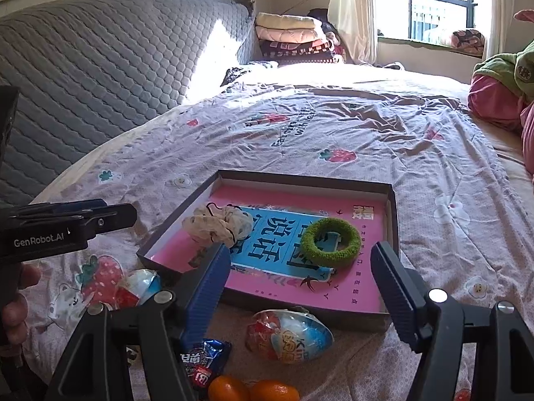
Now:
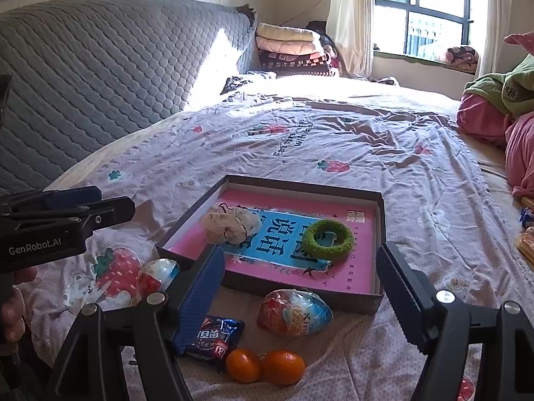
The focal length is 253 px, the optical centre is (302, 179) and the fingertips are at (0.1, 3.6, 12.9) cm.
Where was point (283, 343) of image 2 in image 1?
[275, 369]
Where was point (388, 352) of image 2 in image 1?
[400, 380]
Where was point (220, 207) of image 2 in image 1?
[206, 208]
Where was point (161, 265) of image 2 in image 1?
[138, 277]
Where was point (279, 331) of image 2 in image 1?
[269, 359]
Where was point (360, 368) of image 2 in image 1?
[366, 400]
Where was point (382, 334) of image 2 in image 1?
[393, 359]
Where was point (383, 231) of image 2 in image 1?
[395, 229]
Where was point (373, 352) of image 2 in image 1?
[382, 380]
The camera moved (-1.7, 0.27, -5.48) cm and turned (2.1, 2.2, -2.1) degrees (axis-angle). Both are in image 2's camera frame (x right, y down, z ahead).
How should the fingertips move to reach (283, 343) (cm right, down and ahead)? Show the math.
Match in image 1: (275, 369)
Lens distortion: too large to triangulate
Estimated depth: about 22.8 cm
Right of the camera: about -2.0 cm
Down from the camera: about 17.4 cm
Offset = (right, down, depth) - fingertips = (-2.0, 17.4, 22.8) - (0.1, 3.6, 12.9) = (-2.1, 13.8, 9.9) cm
Between the fingers? no
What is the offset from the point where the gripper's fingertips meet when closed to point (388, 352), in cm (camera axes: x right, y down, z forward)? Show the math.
Match in image 1: (400, 380)
Lens distortion: too large to triangulate
Estimated depth: about 20.7 cm
Right of the camera: about 9.0 cm
Down from the camera: about 18.0 cm
Offset = (right, down, depth) - fingertips = (9.0, 18.0, 20.7) - (0.1, 3.6, 12.9) = (8.9, 14.4, 7.8) cm
Between the fingers? no
